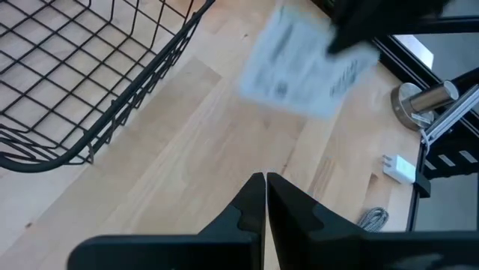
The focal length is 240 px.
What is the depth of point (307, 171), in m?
0.345
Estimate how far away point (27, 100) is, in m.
0.239
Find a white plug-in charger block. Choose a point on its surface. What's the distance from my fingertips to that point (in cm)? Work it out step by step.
Where the fingertips would meet: pixel (264, 180), depth ≈ 11.0 cm
White plug-in charger block: pixel (398, 168), depth ≈ 39.0 cm
Ahead = object depth - fingertip depth = 39.0 - 11.0 = 28.0 cm
Right of the fingertips ≈ 24.5 cm
Down from the fingertips ≈ 3.1 cm
Total distance = √(ahead² + right² + down²) = √(28.0² + 24.5² + 3.1²) = 37.3 cm
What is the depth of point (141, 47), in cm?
30.5
